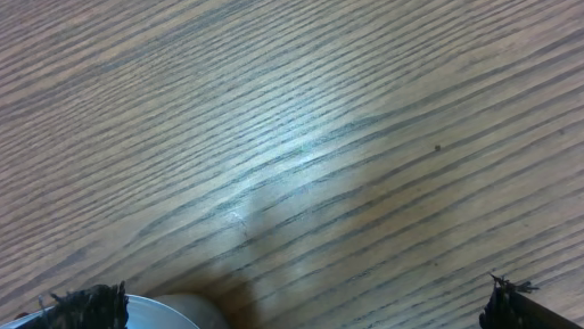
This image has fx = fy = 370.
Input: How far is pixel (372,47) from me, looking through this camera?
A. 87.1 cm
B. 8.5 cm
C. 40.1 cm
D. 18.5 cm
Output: D. 18.5 cm
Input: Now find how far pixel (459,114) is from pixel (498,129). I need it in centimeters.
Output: 2.0 cm
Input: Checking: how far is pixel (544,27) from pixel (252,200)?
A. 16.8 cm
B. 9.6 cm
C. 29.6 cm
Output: A. 16.8 cm
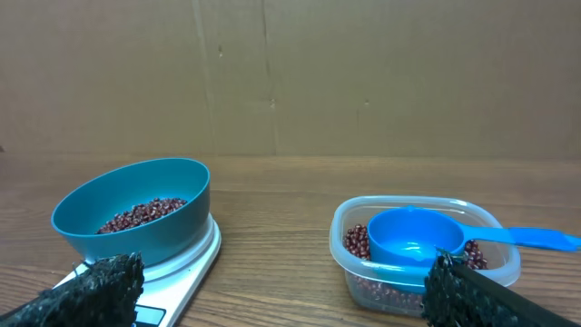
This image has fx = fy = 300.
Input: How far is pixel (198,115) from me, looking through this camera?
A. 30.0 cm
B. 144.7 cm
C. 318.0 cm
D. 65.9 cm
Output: D. 65.9 cm
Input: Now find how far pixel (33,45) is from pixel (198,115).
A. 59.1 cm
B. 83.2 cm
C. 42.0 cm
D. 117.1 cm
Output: C. 42.0 cm
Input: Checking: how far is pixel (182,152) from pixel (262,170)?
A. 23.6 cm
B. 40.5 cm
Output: A. 23.6 cm
